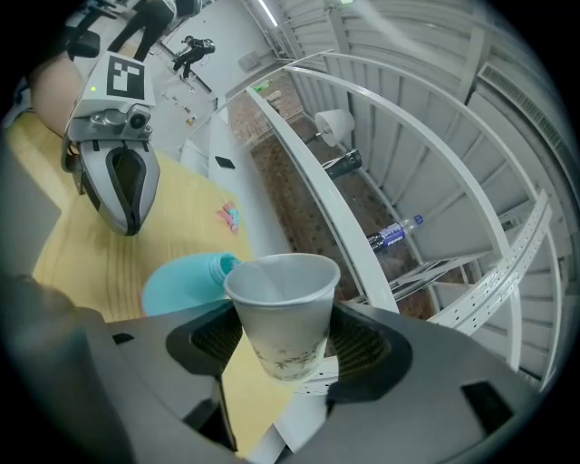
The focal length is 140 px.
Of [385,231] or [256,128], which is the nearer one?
[385,231]

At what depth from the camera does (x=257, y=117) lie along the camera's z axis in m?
1.795

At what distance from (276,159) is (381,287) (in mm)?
1483

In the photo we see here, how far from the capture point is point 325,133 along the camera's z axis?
70.1 centimetres

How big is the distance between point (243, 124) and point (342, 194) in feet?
6.971

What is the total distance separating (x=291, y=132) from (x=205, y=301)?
0.597m

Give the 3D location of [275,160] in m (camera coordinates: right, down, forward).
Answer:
(-0.132, -0.781, 1.386)

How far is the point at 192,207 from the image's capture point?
0.868 feet

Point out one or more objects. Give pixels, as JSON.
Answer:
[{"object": "white paper cup", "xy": [281, 309]}]

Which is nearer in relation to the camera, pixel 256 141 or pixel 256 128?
pixel 256 141

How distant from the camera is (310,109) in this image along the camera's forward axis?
1.123 meters

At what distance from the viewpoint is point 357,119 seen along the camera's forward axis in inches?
23.98

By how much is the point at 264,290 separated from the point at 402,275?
99.2cm

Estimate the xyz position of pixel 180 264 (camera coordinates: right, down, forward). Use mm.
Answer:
(-98, 29, 106)

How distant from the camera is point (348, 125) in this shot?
2.017ft

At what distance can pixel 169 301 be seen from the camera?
0.296 ft

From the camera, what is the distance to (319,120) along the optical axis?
654mm

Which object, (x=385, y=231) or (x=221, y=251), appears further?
(x=385, y=231)
